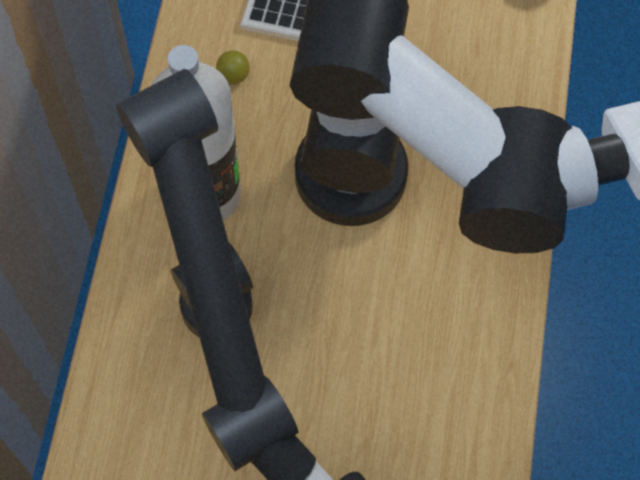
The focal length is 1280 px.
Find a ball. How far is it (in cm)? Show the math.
Location: (233, 66)
Edges: (223, 54), (244, 78)
Apparent span = √((244 - 223)² + (78 - 54)²) = 32 px
Actual span ≈ 4.0 cm
Depth = focal length × actual span / apparent span = 1280 × 4.0 / 32 = 160.0 cm
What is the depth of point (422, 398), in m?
1.47
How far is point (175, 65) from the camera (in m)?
1.28
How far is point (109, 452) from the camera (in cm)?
144.0
